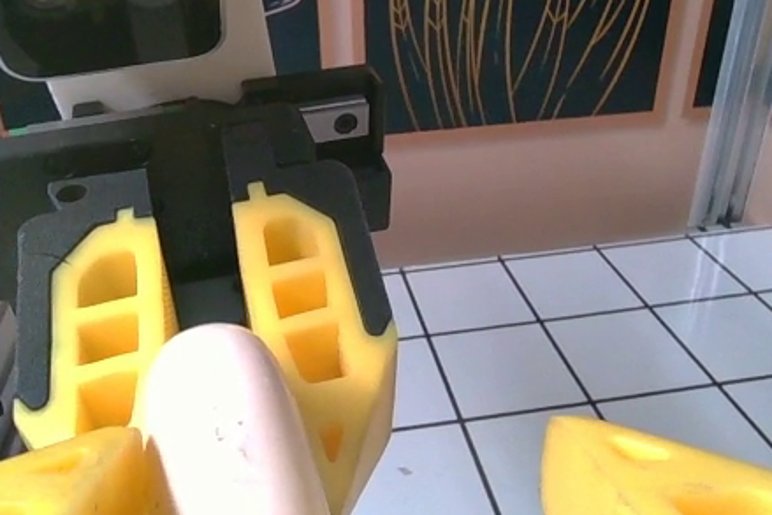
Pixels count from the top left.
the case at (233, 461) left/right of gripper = left
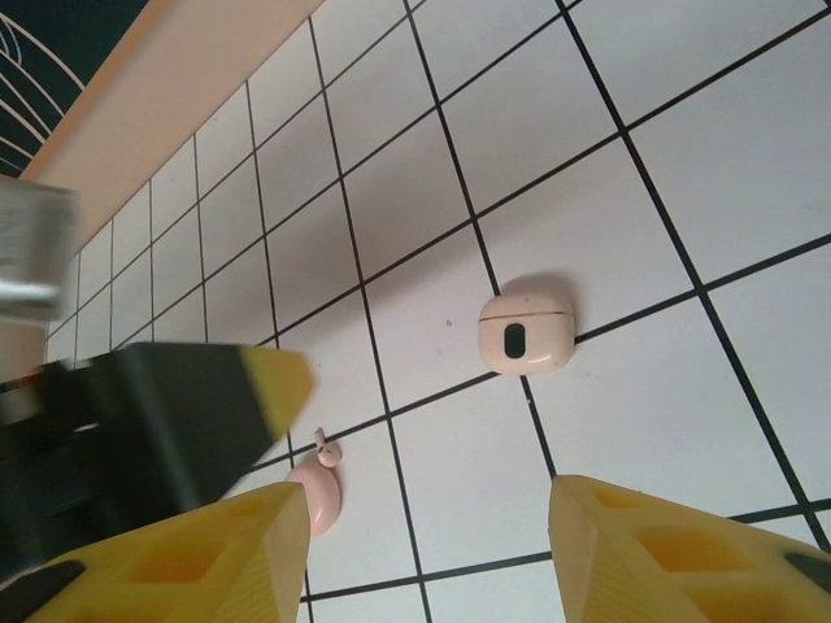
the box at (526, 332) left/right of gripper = right
